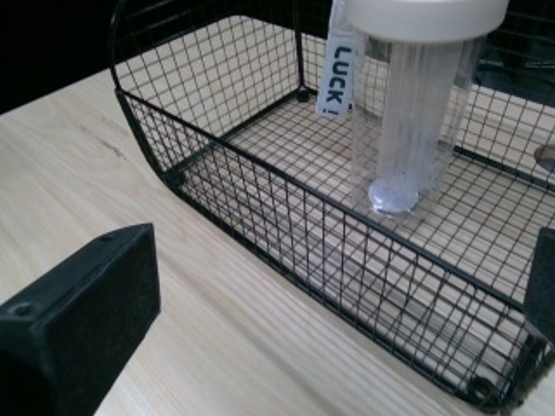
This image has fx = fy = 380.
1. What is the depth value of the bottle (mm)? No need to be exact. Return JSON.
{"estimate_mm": 213}
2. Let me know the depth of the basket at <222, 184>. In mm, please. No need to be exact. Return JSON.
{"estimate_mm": 351}
